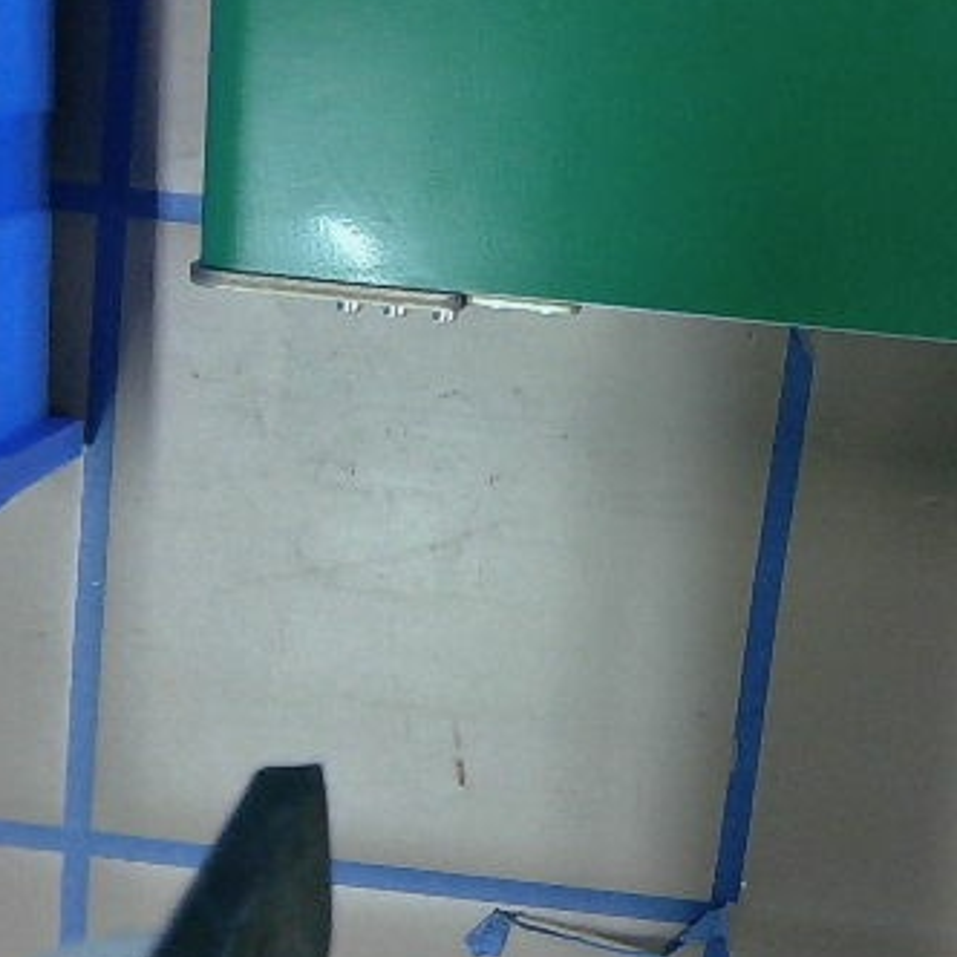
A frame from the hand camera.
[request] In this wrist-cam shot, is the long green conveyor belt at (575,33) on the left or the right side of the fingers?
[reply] Left
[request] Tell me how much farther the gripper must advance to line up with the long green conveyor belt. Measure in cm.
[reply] 23.4 cm
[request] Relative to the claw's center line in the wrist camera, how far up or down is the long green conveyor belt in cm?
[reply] 11.1 cm up
